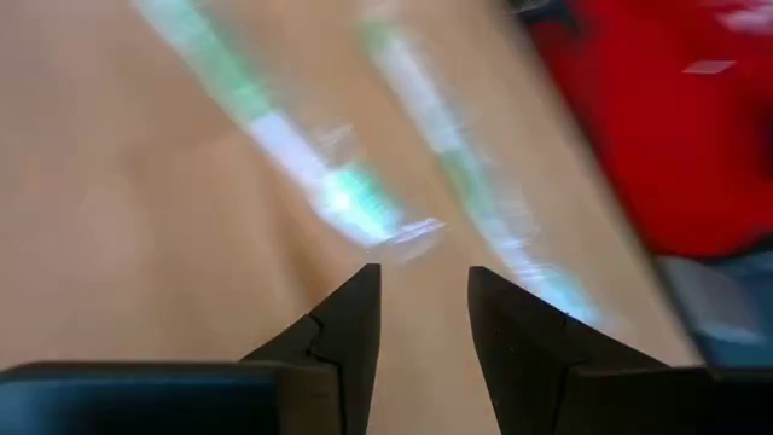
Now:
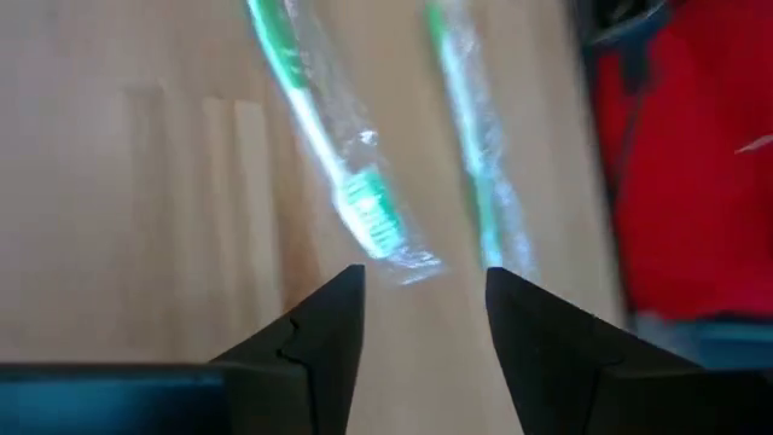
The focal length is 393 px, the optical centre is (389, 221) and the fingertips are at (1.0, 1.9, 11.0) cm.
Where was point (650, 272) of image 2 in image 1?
[660, 215]
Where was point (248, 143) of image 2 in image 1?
[236, 171]
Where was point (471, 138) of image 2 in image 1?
[437, 117]
